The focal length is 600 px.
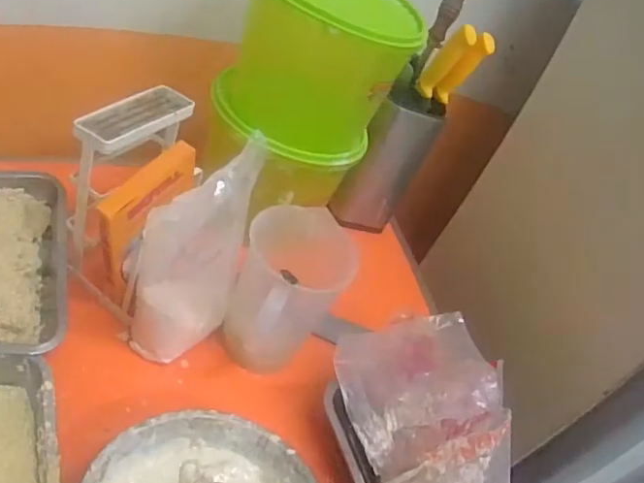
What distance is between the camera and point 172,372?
2.099 ft

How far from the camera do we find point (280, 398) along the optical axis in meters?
0.663

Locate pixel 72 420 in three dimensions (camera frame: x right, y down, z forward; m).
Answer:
(-0.250, 0.182, 0.548)

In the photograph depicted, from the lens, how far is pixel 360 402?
57.3 cm

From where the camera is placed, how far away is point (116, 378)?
0.607m

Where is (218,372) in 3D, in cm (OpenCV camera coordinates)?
(-11.8, 14.9, 66.5)

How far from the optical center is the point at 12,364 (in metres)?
0.530

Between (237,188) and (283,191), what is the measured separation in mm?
187

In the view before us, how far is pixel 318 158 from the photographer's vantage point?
28.21 inches

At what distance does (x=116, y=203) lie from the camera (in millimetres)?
528

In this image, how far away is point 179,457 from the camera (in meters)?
0.550

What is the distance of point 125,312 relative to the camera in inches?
25.83

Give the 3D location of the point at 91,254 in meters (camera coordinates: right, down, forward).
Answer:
(-0.260, 0.012, 0.640)
